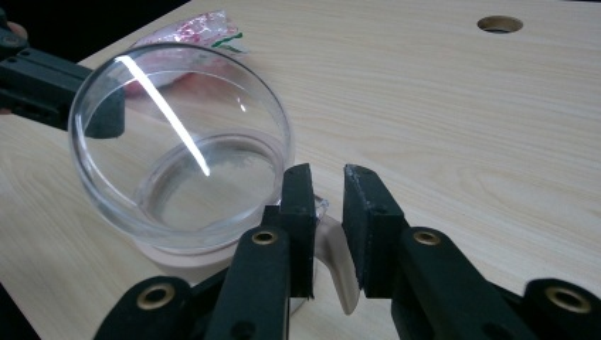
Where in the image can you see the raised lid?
[176,128]

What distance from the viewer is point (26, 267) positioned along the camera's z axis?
242 millimetres

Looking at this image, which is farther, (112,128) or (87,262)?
(87,262)

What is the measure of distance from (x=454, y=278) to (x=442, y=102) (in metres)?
0.279

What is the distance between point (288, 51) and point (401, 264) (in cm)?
38.8

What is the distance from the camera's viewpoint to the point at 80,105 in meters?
0.112

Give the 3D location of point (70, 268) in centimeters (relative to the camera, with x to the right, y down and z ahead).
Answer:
(-17.7, 7.6, 23.5)

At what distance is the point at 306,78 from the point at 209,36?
12.8 centimetres

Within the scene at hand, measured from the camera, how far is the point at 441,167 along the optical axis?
0.804 ft

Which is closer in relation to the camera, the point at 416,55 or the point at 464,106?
the point at 464,106

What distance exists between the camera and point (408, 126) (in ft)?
0.923

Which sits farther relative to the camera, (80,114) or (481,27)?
(481,27)

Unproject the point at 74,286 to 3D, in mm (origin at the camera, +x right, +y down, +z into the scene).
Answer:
(-165, 86, 224)

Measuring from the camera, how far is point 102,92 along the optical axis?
0.118m

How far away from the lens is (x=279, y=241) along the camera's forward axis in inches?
2.61

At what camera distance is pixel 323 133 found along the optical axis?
29.3cm

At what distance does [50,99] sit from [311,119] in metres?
0.222

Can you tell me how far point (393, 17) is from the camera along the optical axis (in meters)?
0.432
